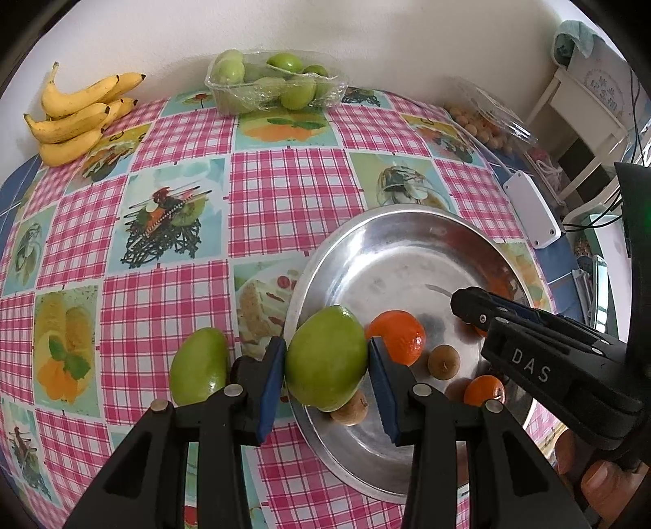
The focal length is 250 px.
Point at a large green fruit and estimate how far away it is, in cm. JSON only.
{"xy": [326, 360], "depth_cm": 10.0}
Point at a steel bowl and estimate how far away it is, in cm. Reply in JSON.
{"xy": [403, 256], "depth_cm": 20.6}
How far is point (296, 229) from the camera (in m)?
0.201
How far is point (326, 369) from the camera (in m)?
0.099
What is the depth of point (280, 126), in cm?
24.9
